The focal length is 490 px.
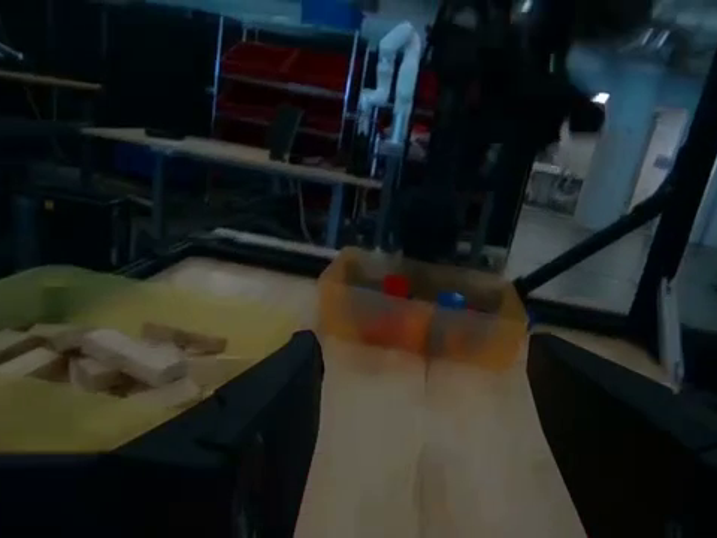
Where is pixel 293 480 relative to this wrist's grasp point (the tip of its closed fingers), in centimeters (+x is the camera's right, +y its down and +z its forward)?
(-2.8, 1.7, -2.4)

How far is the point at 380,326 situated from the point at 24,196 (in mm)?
2379

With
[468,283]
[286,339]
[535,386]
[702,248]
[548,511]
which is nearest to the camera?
[535,386]

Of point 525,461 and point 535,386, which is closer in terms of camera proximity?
point 535,386

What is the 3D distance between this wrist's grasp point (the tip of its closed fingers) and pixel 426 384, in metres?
0.42

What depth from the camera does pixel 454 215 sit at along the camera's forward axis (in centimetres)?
71.2

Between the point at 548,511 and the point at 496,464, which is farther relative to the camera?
the point at 496,464

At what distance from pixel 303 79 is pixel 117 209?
2.20 metres

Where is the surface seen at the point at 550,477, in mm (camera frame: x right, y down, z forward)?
(161, 175, 393)

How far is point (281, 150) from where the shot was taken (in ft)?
11.56

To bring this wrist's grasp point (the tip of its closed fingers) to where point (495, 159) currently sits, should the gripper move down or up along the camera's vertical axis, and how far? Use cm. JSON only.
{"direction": "up", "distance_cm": 13.4}

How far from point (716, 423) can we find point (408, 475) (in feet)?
1.12

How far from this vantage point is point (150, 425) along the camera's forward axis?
0.31 meters

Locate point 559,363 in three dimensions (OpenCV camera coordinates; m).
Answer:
(0.038, 0.018, 0.089)

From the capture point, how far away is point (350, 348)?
568mm

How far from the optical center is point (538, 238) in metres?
4.53

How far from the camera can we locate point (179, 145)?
303.8cm

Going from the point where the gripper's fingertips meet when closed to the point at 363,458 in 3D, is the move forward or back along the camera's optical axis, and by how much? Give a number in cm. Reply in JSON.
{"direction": "forward", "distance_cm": 27.9}

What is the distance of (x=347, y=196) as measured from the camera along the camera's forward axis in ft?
10.36

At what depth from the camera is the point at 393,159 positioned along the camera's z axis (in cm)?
272.7

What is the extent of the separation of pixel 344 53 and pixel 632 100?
257.3 centimetres

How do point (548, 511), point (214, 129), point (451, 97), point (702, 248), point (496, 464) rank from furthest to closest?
1. point (702, 248)
2. point (214, 129)
3. point (451, 97)
4. point (496, 464)
5. point (548, 511)

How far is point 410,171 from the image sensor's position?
2768 millimetres

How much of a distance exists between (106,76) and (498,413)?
4.16 metres

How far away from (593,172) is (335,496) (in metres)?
4.67

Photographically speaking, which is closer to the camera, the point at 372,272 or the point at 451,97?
the point at 451,97

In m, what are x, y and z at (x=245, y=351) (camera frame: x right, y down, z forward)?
(-0.110, 0.082, 0.482)
